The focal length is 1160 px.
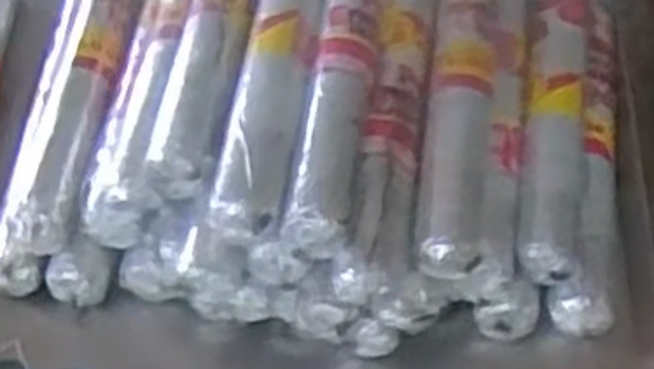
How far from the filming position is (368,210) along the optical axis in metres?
0.593

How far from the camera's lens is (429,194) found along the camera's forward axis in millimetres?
614

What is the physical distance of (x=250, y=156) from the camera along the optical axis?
59.1 centimetres

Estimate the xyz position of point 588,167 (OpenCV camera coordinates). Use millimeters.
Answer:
(154, -10, 680)

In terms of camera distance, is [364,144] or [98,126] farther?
[98,126]

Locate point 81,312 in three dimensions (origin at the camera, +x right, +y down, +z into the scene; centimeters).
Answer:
(-14.1, 7.3, 67.6)

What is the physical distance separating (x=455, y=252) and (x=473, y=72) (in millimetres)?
126

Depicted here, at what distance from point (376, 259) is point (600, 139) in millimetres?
203

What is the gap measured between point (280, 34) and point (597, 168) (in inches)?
8.15

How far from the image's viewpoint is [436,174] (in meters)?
0.607

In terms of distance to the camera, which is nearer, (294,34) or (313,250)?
(313,250)

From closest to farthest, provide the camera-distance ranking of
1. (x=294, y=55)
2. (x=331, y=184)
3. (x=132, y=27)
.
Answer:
(x=331, y=184) < (x=294, y=55) < (x=132, y=27)

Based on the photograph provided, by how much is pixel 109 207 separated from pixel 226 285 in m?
0.086

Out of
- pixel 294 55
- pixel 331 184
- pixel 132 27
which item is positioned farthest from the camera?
pixel 132 27

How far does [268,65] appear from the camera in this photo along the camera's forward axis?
62.0 cm

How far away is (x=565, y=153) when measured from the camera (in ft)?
2.207

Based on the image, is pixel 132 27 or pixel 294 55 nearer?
pixel 294 55

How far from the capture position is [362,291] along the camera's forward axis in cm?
58.1

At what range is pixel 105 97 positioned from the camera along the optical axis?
71.2 centimetres

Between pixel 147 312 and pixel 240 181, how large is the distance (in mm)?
146

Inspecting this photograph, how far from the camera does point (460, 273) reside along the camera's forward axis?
59.2 cm

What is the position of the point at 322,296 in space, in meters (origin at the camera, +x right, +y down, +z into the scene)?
(-0.002, 0.057, 0.597)
